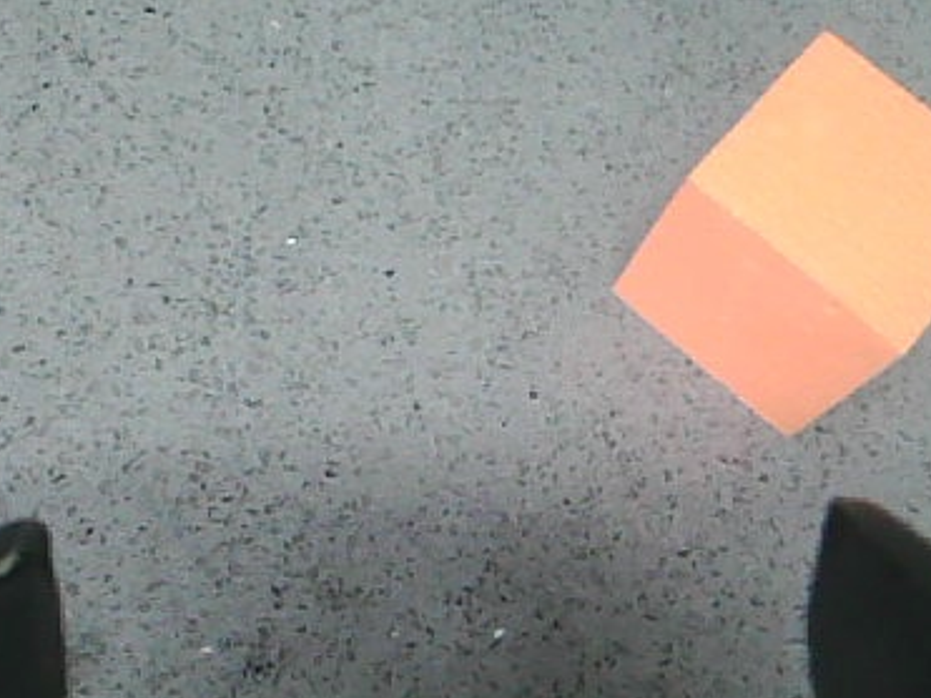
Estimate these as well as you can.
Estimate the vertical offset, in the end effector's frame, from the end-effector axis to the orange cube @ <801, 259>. 2.3 centimeters down
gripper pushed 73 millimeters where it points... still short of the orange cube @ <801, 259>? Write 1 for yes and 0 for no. 1
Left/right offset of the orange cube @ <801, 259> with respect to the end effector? 7.7 centimeters right
